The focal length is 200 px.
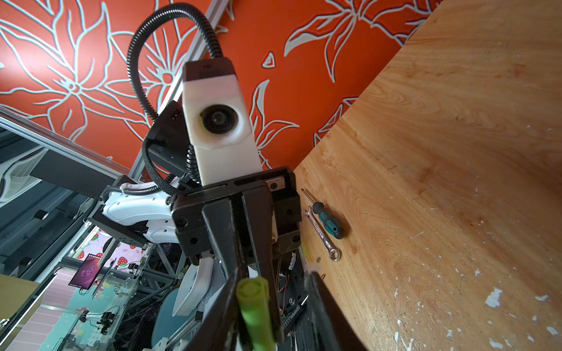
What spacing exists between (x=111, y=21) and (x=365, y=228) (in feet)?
2.357

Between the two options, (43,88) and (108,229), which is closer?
(108,229)

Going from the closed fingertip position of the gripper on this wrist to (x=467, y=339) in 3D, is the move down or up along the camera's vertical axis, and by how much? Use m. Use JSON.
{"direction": "down", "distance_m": 0.119}

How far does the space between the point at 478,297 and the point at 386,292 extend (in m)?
0.101

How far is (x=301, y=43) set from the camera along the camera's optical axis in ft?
1.778

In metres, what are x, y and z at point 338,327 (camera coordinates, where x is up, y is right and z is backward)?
(-0.047, 0.020, -0.062)

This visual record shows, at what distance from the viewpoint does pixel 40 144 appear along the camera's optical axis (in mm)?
564

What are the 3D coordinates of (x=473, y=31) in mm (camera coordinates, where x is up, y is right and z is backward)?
(248, 382, -377)

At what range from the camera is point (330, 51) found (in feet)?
1.839

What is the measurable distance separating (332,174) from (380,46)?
0.384 m

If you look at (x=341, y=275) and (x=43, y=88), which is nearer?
(x=341, y=275)

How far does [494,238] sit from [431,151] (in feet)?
0.482

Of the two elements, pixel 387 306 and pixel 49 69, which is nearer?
pixel 387 306

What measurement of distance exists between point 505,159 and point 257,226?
0.338 meters

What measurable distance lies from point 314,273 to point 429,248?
0.274 metres

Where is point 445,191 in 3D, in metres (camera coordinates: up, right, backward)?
(-0.030, 0.252, -0.290)

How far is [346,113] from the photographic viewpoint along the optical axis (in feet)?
1.925

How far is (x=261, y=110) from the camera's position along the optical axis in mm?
617

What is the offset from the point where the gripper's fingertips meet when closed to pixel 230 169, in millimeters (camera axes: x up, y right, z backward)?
(50, -32, -57)

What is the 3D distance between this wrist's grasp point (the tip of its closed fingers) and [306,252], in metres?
0.388

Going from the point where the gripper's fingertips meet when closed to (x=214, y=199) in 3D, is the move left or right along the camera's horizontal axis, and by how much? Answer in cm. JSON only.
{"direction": "left", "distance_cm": 4.1}

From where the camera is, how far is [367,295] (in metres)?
0.309

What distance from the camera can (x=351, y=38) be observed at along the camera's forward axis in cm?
54.9

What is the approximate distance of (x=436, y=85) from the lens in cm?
38.8

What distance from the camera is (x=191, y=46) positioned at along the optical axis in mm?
499

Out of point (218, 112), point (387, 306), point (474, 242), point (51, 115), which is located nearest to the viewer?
point (218, 112)

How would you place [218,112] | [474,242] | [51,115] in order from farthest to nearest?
[51,115], [474,242], [218,112]
